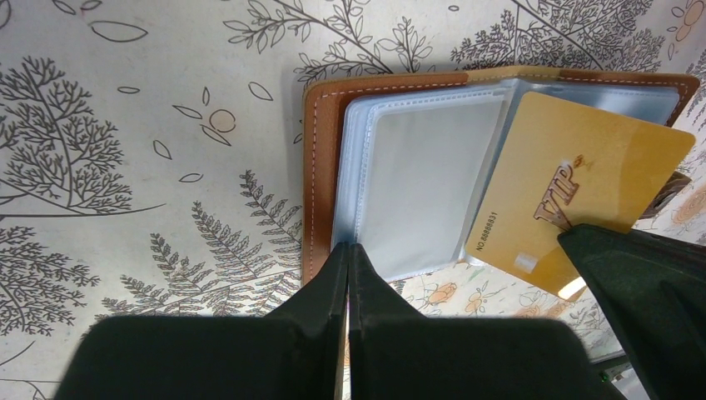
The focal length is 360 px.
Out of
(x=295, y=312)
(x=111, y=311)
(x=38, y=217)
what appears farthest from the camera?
(x=111, y=311)

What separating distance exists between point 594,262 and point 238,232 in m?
0.14

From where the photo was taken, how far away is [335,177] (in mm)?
126

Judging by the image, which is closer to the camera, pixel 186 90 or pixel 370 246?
pixel 186 90

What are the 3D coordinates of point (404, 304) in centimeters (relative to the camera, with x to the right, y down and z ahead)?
(1.1, 2.3, 8.2)

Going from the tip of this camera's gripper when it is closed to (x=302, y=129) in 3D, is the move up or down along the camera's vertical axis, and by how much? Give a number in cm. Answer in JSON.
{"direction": "up", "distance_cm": 4.3}

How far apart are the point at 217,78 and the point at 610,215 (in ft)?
0.48

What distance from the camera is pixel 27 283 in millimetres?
112

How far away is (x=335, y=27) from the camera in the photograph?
0.10m

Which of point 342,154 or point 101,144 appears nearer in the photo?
point 101,144

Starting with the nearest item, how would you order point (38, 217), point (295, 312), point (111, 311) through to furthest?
point (295, 312)
point (38, 217)
point (111, 311)

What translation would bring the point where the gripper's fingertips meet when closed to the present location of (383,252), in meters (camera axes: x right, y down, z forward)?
(0.015, 0.003, 0.008)

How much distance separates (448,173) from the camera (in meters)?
0.14

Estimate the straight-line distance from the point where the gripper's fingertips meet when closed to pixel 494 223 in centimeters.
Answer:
6.7

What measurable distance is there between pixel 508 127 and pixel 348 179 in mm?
66

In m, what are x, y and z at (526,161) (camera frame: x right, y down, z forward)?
(0.067, -0.017, 0.139)

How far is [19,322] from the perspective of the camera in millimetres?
118

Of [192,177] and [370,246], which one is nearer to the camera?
[192,177]

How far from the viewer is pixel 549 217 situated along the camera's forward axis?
5.79 inches

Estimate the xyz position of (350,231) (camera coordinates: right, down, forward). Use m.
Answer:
(-0.002, 0.011, 0.141)

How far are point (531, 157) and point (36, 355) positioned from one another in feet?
0.65

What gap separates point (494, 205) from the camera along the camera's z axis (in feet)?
0.51

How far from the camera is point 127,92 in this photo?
0.09m

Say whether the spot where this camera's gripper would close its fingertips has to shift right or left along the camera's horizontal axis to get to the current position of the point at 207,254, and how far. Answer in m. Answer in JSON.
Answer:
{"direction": "left", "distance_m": 0.052}

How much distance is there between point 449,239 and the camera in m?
0.17

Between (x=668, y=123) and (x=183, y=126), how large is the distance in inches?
7.24

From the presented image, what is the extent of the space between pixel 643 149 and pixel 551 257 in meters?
0.06
